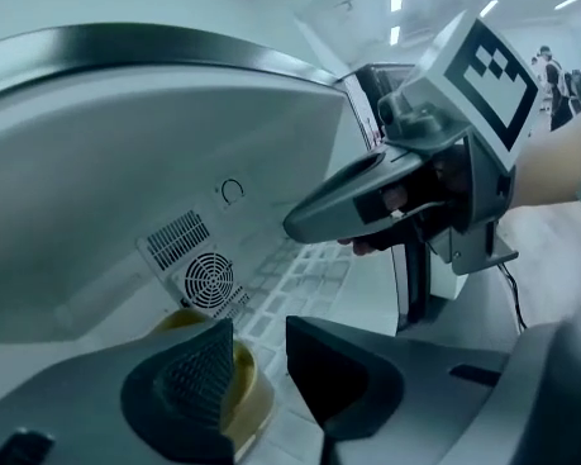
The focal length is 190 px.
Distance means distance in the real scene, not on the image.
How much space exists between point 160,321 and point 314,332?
220mm

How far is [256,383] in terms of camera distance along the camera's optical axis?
0.108 meters

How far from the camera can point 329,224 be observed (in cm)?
13.1

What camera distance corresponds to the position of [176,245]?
226 millimetres

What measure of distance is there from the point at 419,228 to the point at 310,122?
0.622ft

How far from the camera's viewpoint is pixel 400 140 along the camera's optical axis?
0.126 meters

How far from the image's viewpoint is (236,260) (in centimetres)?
30.0

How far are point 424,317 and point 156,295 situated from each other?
506 mm

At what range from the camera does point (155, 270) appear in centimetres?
19.9

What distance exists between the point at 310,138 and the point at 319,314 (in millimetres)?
229

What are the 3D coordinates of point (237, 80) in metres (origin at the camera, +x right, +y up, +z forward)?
(-0.019, 0.062, 0.063)

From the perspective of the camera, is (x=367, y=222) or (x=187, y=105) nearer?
(x=187, y=105)

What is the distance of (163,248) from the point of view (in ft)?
0.696

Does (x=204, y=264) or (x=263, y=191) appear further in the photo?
(x=263, y=191)

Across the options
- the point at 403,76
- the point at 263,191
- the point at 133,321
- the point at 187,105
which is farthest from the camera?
the point at 263,191

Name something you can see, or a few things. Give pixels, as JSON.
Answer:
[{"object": "yellow container", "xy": [246, 387]}]

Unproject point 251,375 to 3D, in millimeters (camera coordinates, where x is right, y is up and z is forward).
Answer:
(-24, -98, 111)

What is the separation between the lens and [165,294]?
8.07 inches
